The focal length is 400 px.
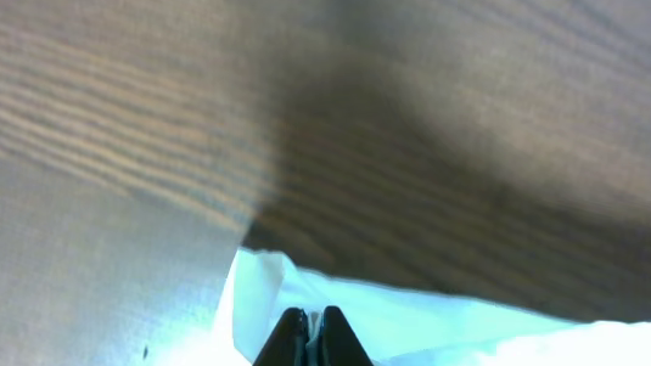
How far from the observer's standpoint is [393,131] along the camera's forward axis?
0.886ft

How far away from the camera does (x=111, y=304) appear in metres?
0.237

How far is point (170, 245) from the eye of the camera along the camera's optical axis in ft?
0.803

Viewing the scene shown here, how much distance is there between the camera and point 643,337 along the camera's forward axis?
28.3cm

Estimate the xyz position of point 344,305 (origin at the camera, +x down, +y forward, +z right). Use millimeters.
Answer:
(80, 257, 12)

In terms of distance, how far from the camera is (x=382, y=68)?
272 mm

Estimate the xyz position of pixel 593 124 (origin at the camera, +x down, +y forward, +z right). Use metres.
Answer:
(-0.042, 0.291, 0.191)

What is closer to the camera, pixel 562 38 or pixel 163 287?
pixel 163 287

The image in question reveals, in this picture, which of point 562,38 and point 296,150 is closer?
point 296,150

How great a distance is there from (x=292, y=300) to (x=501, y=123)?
0.188 meters

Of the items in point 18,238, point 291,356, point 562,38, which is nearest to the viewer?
point 291,356

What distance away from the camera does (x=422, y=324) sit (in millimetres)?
263

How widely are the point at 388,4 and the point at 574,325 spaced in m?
0.256

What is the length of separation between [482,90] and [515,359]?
0.185m

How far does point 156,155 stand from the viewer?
0.812 feet

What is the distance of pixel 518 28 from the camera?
11.36 inches

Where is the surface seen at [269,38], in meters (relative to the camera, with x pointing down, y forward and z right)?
(-0.097, 0.263, -0.038)

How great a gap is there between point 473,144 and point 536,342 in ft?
0.463

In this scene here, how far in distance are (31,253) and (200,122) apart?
0.434 ft

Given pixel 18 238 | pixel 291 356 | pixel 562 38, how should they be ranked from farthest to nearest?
pixel 562 38
pixel 18 238
pixel 291 356

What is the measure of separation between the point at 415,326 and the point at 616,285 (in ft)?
0.483

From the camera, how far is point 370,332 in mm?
259

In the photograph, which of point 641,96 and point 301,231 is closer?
point 301,231
